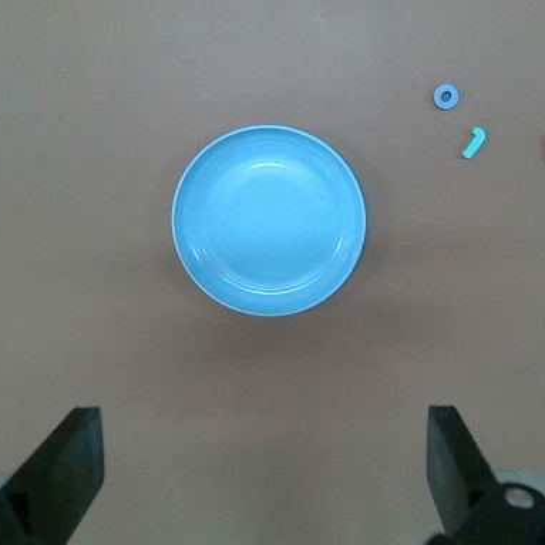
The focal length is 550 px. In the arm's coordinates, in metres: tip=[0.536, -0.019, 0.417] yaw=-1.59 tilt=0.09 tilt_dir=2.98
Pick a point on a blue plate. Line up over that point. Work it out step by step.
Blue plate: pixel (266, 214)
Where the gripper would land: (297, 196)
Error right in the image ≈ -0.032 m
Error up in the image ≈ -0.019 m
Image right, in the arm's axes = (cos(yaw), sin(yaw)) = (cos(-1.59), sin(-1.59)) = (-0.019, -1.000)
Image up, in the arm's axes = (-sin(yaw), cos(yaw)) = (1.000, -0.019)
Move = error right · image right + error up · image up = -0.032 · (-0.019, -1.000) + (-0.019) · (1.000, -0.019) = (-0.018, 0.032) m
Goal = tip + move = (0.536, -0.019) + (-0.018, 0.032) = (0.518, 0.013) m
Length of the move = √((-0.018)² + 0.032²) = 0.037 m
Lined up to begin with (within 0.02 m)? 0.037 ≥ 0.02, so no
